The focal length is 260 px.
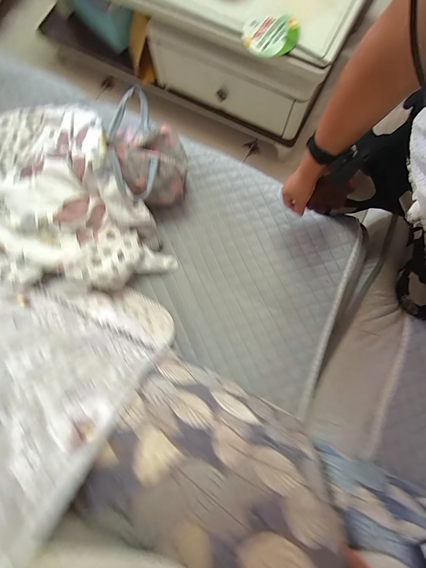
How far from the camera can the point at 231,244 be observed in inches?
27.38

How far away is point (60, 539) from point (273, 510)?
249 mm

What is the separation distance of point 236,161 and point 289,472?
0.742m

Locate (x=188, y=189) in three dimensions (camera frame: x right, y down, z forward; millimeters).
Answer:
(-70, -269, 734)

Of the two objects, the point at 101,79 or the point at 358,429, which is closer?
the point at 358,429

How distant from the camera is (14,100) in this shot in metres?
0.795

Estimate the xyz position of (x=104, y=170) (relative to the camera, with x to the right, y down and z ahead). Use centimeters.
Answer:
(-23.3, -24.4, 55.7)

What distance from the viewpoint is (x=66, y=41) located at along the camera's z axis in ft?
3.818

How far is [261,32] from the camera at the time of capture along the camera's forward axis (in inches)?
30.33

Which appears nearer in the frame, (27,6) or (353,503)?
(353,503)

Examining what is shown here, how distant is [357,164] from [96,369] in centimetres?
53.8

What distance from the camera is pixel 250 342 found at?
0.643 meters

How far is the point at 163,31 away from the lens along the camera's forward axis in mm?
856

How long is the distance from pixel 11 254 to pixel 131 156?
0.332 m

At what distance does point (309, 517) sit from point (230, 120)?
124.9 cm

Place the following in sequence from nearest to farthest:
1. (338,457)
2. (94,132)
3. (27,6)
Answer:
(338,457), (94,132), (27,6)

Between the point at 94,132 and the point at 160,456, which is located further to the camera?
the point at 94,132

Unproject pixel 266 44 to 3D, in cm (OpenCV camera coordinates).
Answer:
(16.0, -70.8, 76.4)

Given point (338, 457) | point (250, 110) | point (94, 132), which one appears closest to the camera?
point (338, 457)

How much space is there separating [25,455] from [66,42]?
63.85 inches

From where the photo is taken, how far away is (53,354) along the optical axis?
1.338ft

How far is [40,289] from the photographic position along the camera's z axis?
0.538 meters

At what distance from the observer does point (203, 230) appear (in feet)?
2.314
